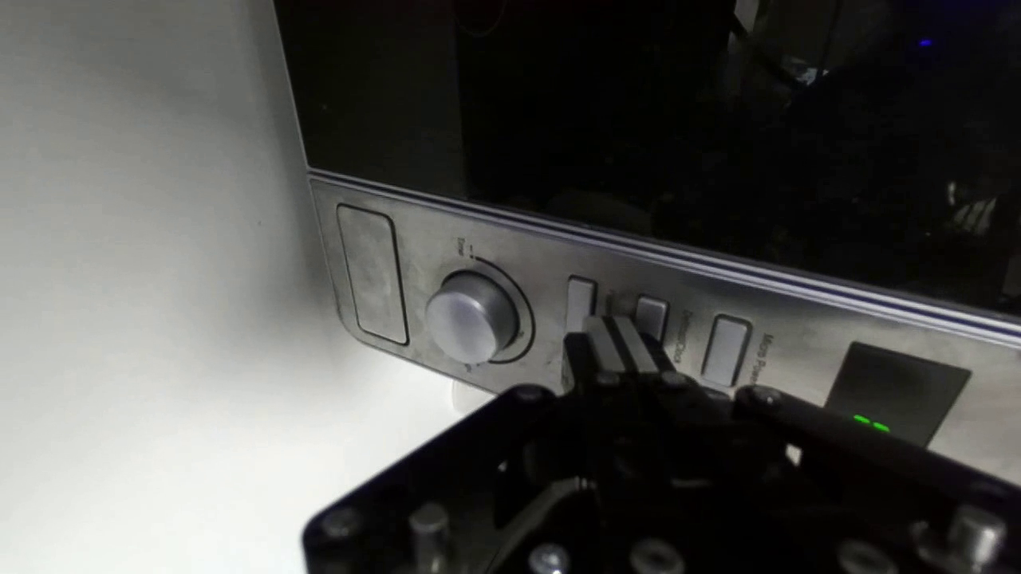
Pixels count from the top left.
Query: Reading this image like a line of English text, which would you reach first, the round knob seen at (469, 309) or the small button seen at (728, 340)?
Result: the round knob
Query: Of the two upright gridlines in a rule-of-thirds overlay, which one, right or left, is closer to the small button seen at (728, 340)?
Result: right
